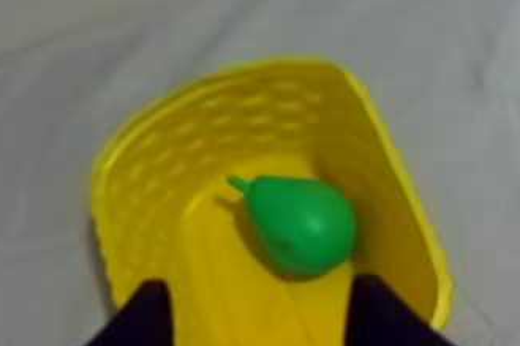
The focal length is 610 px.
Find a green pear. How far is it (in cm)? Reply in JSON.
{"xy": [301, 221], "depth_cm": 42.8}
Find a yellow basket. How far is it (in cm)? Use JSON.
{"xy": [400, 226], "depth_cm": 36.9}
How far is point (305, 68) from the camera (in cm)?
41.2
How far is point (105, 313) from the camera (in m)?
0.492
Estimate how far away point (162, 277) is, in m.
0.449
